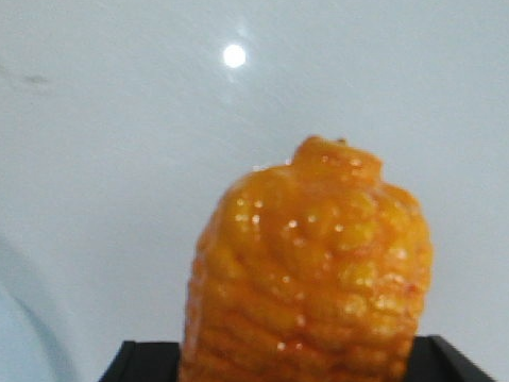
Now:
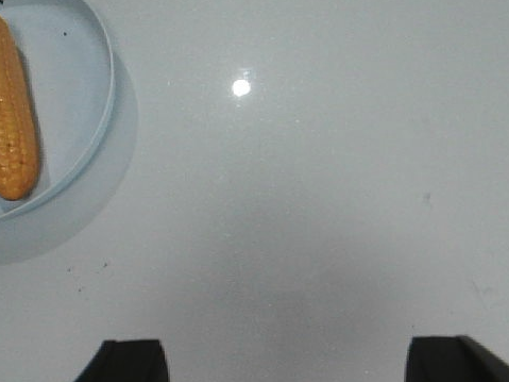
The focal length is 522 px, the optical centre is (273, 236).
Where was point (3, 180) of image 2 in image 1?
out of view
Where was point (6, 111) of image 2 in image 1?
out of view
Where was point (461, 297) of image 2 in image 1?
out of view
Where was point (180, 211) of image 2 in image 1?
out of view
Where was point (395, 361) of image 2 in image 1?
out of view
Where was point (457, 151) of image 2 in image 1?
out of view
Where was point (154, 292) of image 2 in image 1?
out of view
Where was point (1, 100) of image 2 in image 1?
out of view
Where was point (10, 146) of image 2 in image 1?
out of view
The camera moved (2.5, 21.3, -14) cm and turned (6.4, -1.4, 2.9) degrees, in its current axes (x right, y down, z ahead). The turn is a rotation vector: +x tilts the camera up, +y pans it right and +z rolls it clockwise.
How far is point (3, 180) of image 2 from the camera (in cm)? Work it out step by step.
In image 1: out of view, so can't triangulate
Depth ≈ 32.0 cm
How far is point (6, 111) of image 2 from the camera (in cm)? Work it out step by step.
In image 1: out of view, so can't triangulate
Depth ≈ 32.6 cm
